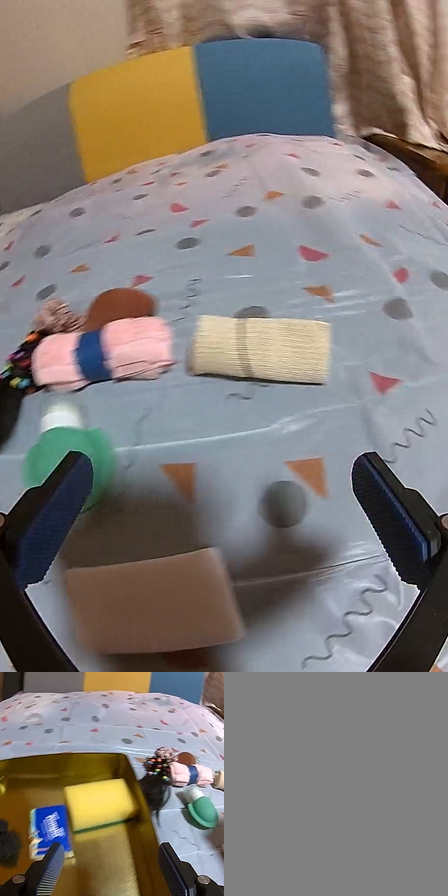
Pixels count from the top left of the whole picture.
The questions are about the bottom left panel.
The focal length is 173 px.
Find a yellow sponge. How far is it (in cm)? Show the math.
Position in the image: (100, 804)
Endpoints: (68, 810), (132, 797)
Span in pixels = √((132 − 68)² + (810 − 797)²) = 65 px
Real span ≈ 9.9 cm
Distance from the camera = focal length × real span / span in pixels = 173 × 9.9 / 65 = 26.3 cm
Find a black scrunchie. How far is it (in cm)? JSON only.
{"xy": [1, 839], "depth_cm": 20.4}
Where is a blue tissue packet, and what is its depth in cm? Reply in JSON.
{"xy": [51, 829], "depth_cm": 21.3}
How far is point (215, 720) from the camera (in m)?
0.656
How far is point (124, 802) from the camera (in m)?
0.261
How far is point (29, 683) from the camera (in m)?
0.783
